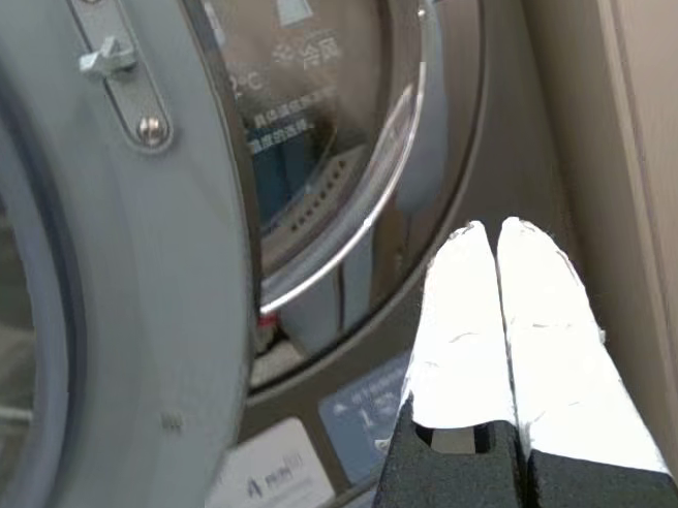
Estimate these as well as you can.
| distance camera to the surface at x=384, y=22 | 20 inches |
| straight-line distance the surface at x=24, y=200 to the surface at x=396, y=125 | 13 inches |
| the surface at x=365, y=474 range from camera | 23 inches |
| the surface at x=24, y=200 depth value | 10 inches |
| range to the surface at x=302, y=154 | 20 inches |
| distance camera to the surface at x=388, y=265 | 22 inches |
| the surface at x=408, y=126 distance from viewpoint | 21 inches |
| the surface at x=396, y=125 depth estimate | 21 inches |
